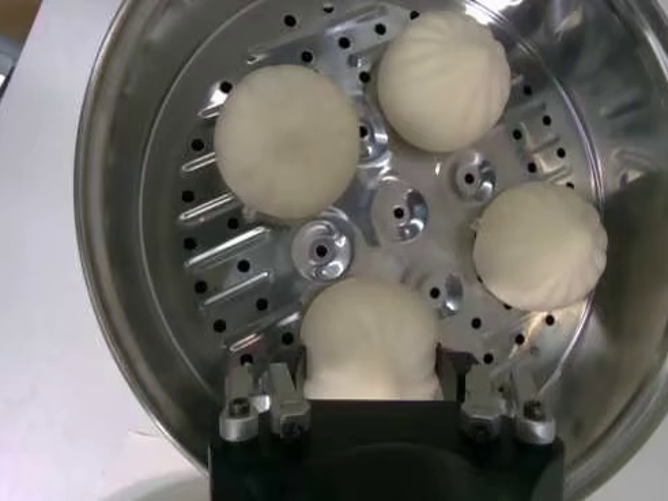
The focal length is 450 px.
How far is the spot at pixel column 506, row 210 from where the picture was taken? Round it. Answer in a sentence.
Along the camera's viewing axis, the spot at pixel column 506, row 210 is 25 cm out.

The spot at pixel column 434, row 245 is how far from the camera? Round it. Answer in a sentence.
Seen from the camera, the spot at pixel column 434, row 245 lies at a depth of 27 cm.

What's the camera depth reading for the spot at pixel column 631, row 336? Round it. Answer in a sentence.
Measured from the camera, the spot at pixel column 631, row 336 is 24 cm away.

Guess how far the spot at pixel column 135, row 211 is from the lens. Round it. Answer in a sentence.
The camera is separated from the spot at pixel column 135, row 211 by 21 cm.

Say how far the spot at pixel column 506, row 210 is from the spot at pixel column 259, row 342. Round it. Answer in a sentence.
The estimated distance from the spot at pixel column 259, row 342 to the spot at pixel column 506, row 210 is 16 cm.

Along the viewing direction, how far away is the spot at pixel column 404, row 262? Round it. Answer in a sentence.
The spot at pixel column 404, row 262 lies at roughly 26 cm from the camera.

